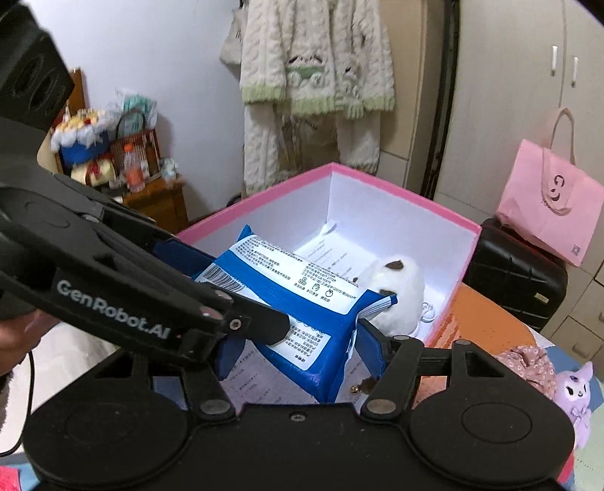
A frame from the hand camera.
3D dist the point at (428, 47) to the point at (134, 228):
114.8 cm.
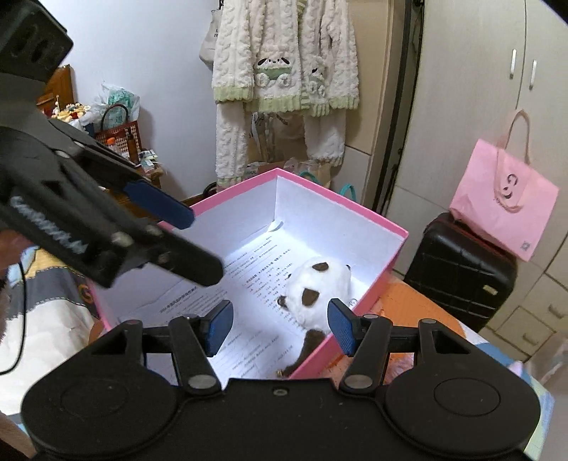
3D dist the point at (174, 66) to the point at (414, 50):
112.0 cm.
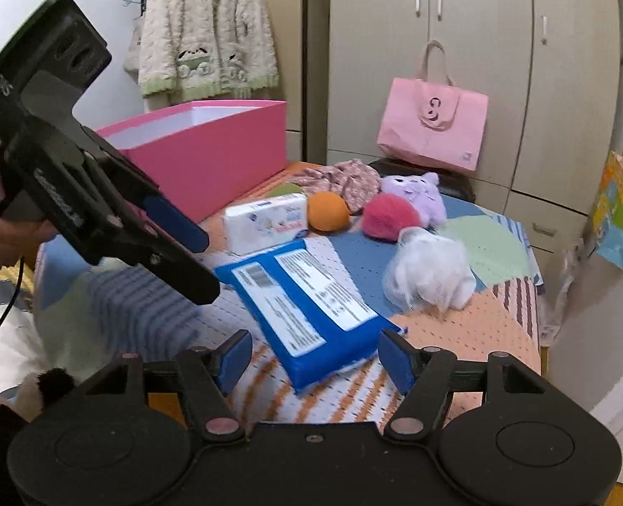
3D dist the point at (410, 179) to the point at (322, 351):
26.2 cm.
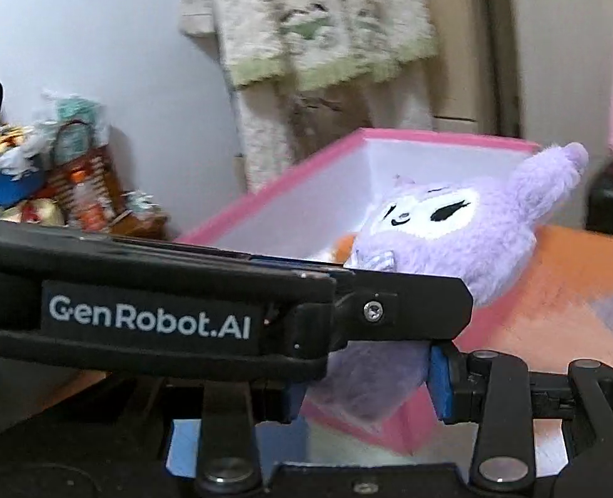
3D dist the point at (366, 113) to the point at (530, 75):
59.0 cm.
